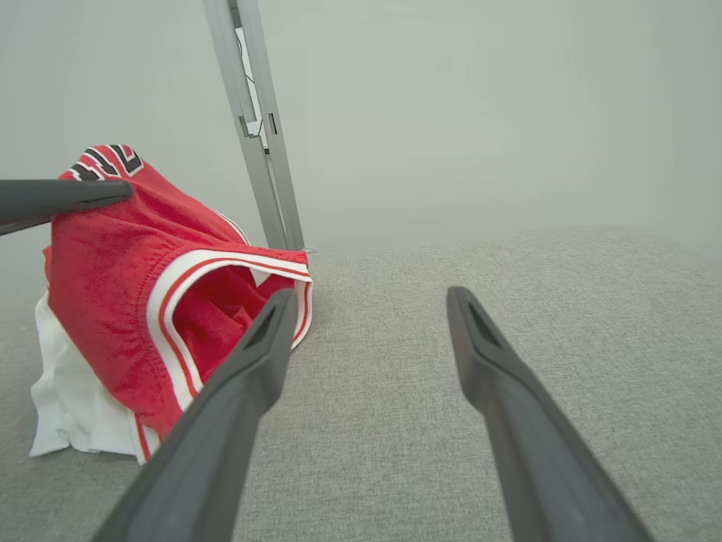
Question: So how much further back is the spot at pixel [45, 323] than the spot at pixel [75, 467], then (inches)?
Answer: 2.3 in.

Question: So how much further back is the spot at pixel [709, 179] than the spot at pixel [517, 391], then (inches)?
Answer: 24.7 in.

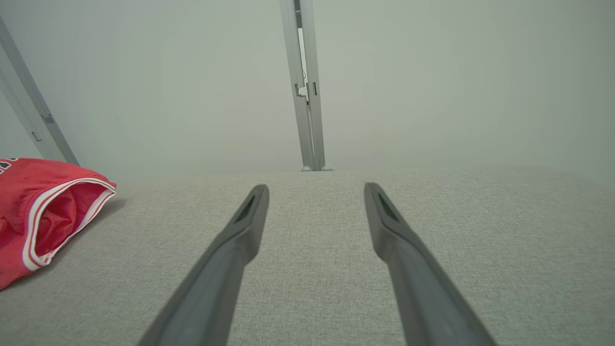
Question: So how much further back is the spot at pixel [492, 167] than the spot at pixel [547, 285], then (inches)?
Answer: 8.2 in.

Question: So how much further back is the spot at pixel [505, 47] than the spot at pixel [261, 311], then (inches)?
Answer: 13.1 in.

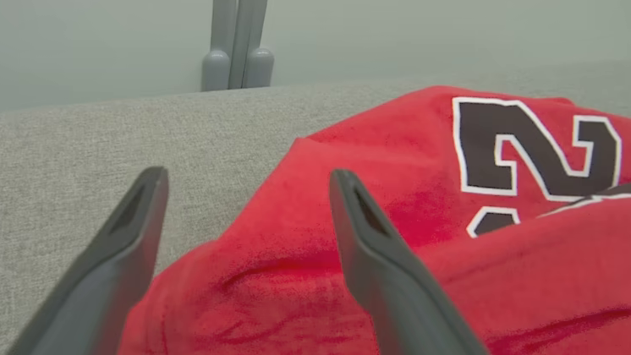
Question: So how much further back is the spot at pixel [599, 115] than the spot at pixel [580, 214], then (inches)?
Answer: 1.8 in.

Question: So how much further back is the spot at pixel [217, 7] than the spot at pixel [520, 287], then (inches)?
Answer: 14.3 in.

